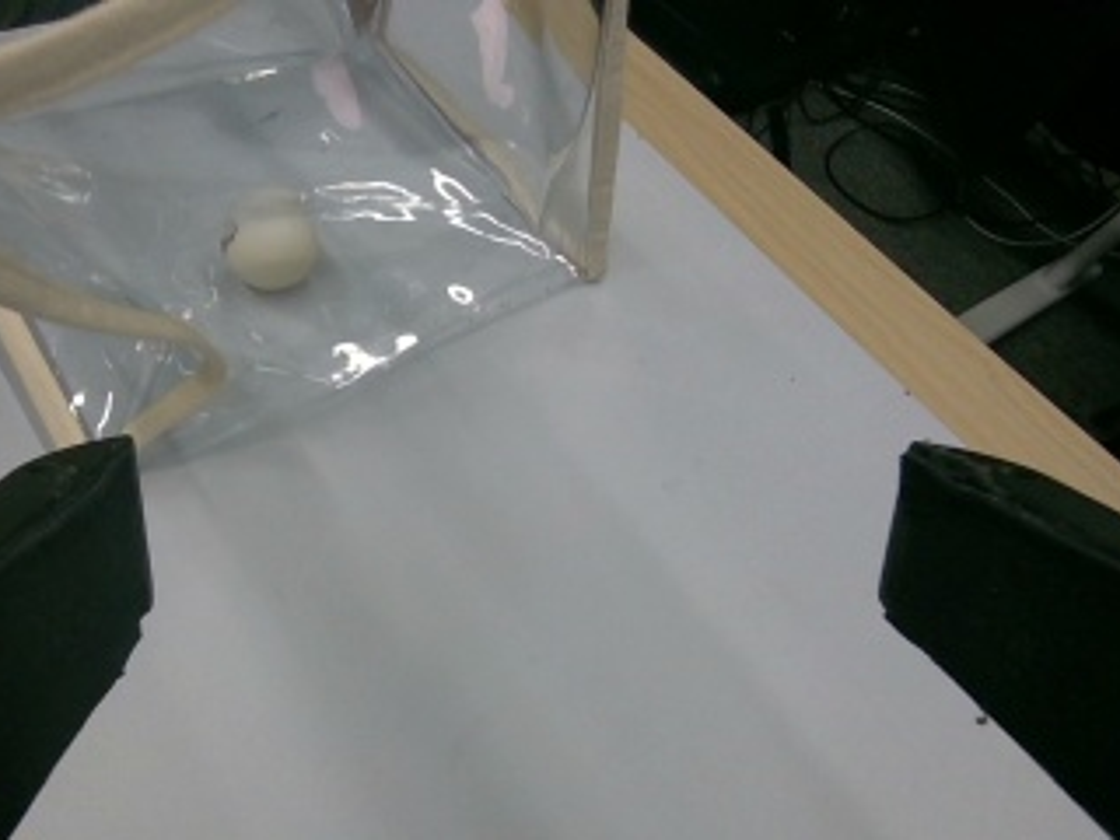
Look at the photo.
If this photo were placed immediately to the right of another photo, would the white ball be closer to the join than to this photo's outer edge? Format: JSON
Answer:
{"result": "yes"}
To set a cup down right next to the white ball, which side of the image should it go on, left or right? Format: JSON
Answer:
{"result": "left"}
